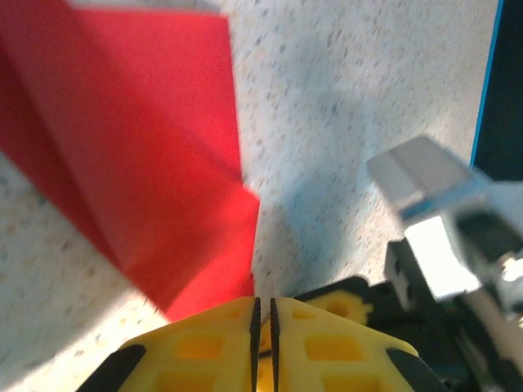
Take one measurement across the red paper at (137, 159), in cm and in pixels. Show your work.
Actual span ≈ 6.7 cm
Opposite edges: (11, 159), (239, 159)
Span in the image = 239 - 11 = 228 px
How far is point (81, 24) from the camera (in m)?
0.072
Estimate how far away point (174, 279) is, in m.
0.107
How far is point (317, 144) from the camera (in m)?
0.156
